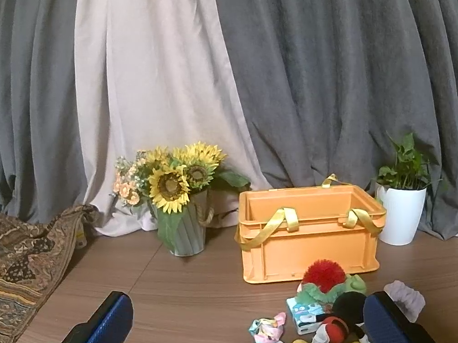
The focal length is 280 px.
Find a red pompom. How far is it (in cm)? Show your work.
Pixel: (320, 275)
Endpoints: (307, 267), (342, 283)
Span in pixels = sqrt((342 - 307)^2 + (283 - 267)^2) = 38 px
Real span: about 6.5 cm
Depth = focal length * real span / span in pixels = 280 * 6.5 / 38 = 47.9 cm
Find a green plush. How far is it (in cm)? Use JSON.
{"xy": [350, 285], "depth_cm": 46.3}
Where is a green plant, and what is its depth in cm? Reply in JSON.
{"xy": [402, 207], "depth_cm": 59.3}
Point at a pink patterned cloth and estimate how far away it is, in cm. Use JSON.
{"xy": [268, 330], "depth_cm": 39.4}
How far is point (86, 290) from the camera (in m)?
0.558
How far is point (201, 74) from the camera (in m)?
0.643
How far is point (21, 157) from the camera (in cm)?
72.1
